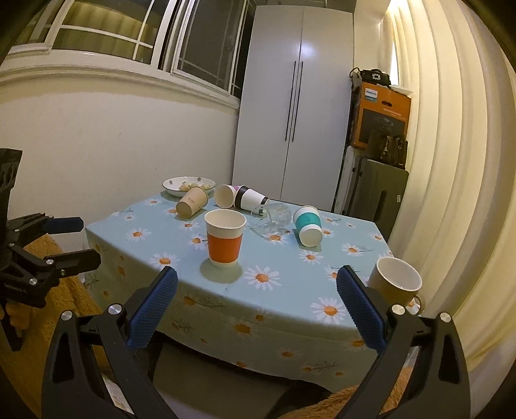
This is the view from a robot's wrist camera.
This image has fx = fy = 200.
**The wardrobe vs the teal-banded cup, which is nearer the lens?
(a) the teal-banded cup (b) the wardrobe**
a

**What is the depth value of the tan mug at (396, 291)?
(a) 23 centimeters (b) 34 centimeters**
a

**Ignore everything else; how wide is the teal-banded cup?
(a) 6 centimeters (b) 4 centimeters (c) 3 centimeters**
a

